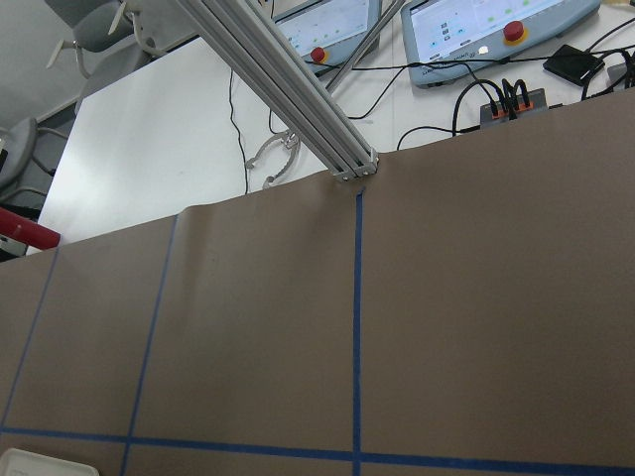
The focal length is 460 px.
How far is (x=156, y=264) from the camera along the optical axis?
2.811 feet

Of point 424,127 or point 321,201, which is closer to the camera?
point 321,201

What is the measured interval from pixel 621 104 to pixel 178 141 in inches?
38.60

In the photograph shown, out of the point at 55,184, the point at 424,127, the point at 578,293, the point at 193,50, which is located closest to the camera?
the point at 578,293

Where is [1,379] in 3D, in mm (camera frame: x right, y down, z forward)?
(-685, 309, 986)

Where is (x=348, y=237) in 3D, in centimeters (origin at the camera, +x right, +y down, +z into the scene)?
(4.2, 0.1, 64.6)

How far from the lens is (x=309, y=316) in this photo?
0.629m

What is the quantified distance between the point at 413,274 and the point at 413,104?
1.242 feet

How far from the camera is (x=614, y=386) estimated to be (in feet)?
1.374

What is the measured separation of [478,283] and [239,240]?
397mm

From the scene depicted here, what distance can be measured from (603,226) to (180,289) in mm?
630

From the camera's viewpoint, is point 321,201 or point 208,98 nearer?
point 321,201

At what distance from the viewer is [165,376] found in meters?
0.729

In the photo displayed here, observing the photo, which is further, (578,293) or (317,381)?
(317,381)

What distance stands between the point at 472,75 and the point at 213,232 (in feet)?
1.648

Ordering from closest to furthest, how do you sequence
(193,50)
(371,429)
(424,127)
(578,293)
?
(578,293)
(371,429)
(424,127)
(193,50)

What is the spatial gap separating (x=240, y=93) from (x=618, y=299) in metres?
0.931

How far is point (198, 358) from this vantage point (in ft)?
2.311

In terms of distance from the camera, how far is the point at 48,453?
80.6cm

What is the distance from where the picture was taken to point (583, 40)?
2.258ft

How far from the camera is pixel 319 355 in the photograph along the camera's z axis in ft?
1.953

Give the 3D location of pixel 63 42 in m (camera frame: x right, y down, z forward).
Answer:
(-1.358, -1.038, 2.438)

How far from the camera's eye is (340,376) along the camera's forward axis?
0.568 m
